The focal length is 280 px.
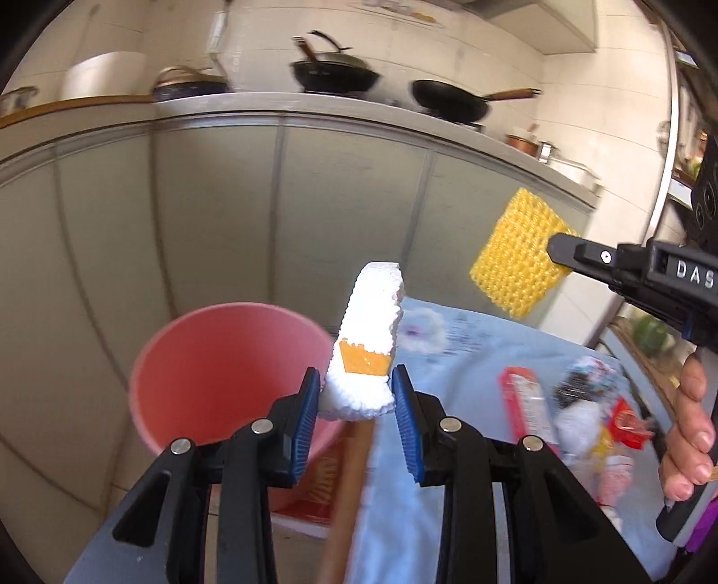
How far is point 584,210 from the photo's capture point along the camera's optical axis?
0.767 metres

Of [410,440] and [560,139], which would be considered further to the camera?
[560,139]

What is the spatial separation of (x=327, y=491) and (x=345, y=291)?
0.618 meters

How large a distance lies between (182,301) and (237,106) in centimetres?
65.2

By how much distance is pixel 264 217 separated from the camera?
27.74 inches

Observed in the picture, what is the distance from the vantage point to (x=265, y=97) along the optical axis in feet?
1.647

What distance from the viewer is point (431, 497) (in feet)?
0.596

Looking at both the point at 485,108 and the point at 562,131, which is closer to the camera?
the point at 485,108

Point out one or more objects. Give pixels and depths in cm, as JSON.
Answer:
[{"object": "white foam chunk", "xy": [371, 331], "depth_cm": 14.3}]

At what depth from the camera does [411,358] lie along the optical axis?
0.317 m

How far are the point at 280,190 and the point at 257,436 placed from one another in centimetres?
70.5

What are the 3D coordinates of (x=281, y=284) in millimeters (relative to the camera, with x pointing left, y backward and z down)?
(237, -836, -62)

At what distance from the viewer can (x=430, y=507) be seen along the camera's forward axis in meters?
0.173

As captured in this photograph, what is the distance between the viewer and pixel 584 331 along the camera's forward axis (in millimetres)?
843

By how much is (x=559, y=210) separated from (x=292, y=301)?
3.305ft

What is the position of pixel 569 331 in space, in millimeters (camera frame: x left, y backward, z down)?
(-903, -923, 113)

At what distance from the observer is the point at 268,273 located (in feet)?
2.651

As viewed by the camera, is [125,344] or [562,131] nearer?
[125,344]
